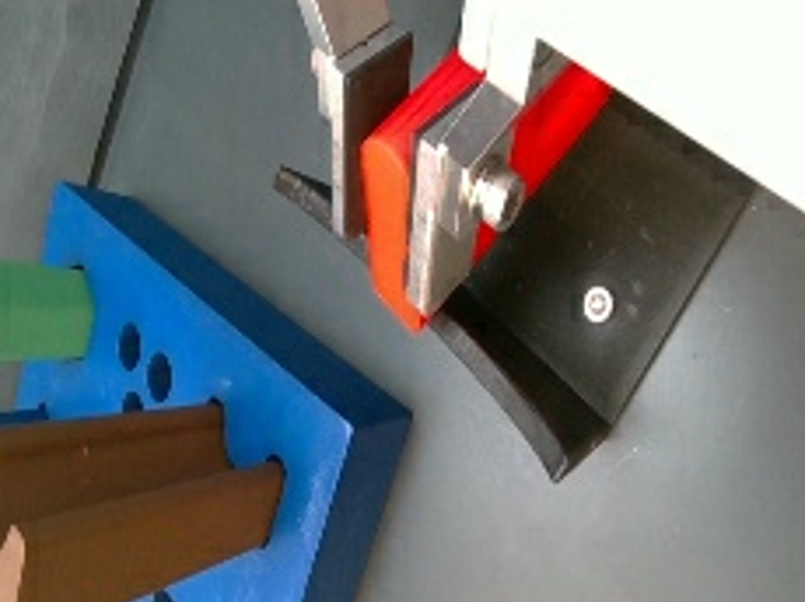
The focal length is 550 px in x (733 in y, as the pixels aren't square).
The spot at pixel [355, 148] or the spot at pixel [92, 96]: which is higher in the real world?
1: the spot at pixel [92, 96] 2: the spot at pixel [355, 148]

2: the spot at pixel [355, 148]

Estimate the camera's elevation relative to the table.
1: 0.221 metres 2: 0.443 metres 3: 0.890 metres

1: 0.221 metres

